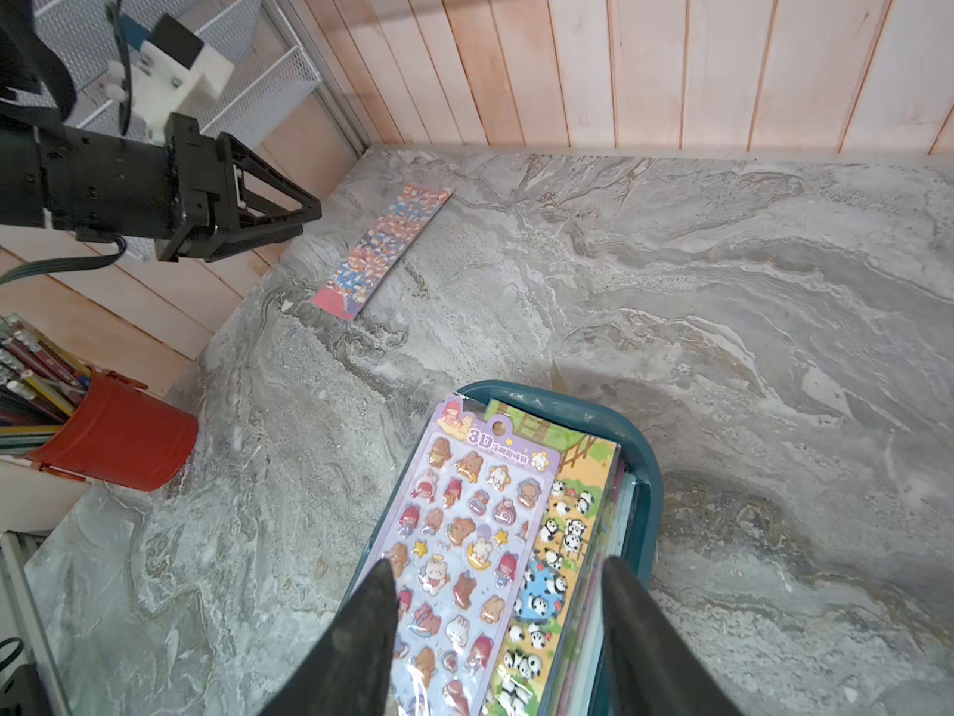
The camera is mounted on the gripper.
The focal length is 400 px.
the storage box at (645, 496) sideways correction (centimetres; use signs: + is right): 8.5
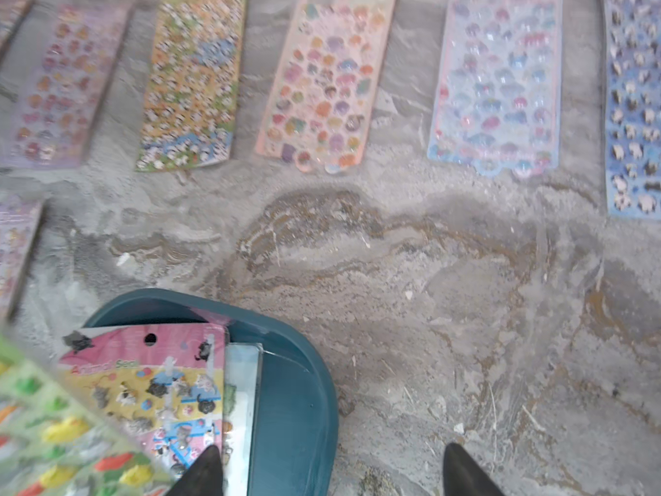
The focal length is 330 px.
the pink sheet at (159, 375) sideways correction (centimetres; use signs: + is right): -11.7
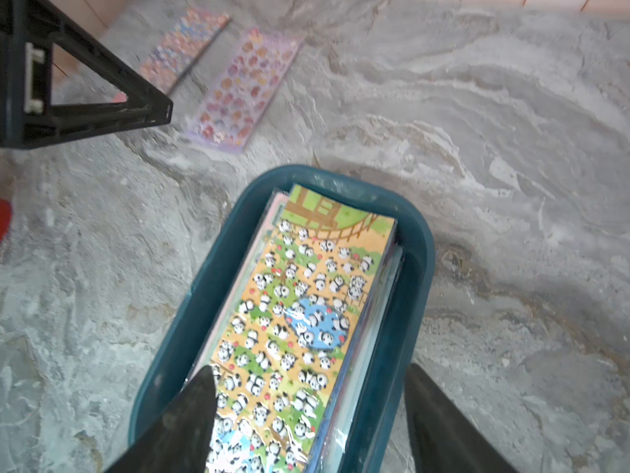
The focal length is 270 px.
the lilac sticker sheet at (246, 87) sideways correction (centimetres; positive means right): -9.7
